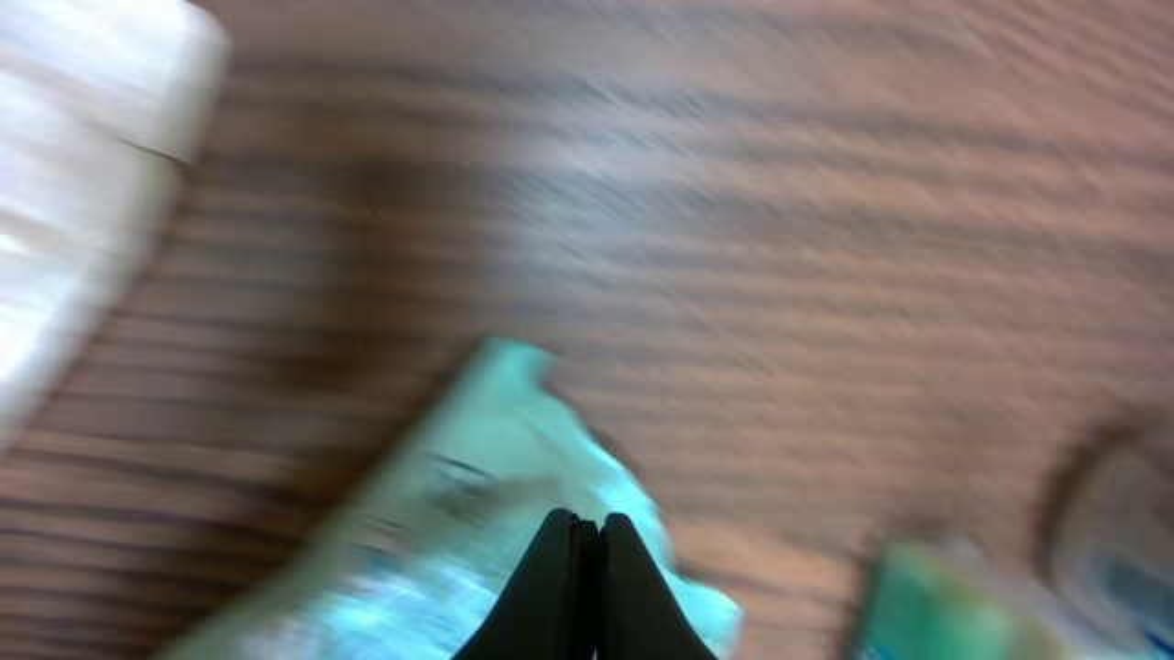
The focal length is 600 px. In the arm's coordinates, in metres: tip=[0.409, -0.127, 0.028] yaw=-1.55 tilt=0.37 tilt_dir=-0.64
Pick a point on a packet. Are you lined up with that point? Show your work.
Packet: at (439, 514)
Going straight down, the gripper lands at: (552, 472)
Offset right in the picture: about -0.023 m
Offset up in the picture: about -0.008 m
Picture right, in the arm's axes = (cos(yaw), sin(yaw)) = (cos(-1.55), sin(-1.55)) = (0.021, -1.000)
Picture up, in the arm's axes = (-sin(yaw), cos(yaw)) = (1.000, 0.021)
Move = offset right * picture right + offset up * picture up = -0.023 * (0.021, -1.000) + (-0.008) * (1.000, 0.021) = (-0.008, 0.023) m
Target = tip + move = (0.409, -0.127) + (-0.008, 0.023) = (0.401, -0.104) m
Length of the move = sqrt((-0.008)^2 + 0.023^2) = 0.024 m
Lined up (within 0.02 m)? 0.024 >= 0.02, so no
